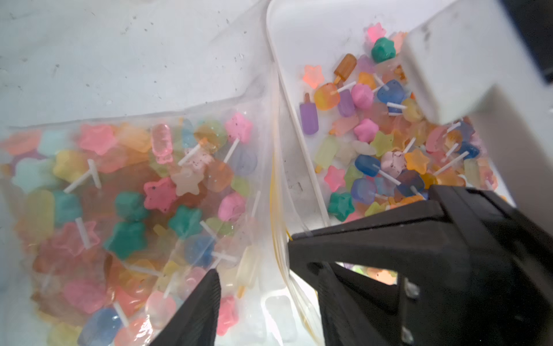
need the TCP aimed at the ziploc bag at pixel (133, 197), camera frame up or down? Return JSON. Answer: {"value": "up"}
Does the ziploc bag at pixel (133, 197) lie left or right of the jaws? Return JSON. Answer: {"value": "left"}
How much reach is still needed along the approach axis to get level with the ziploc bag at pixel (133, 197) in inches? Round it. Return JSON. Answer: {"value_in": 2}
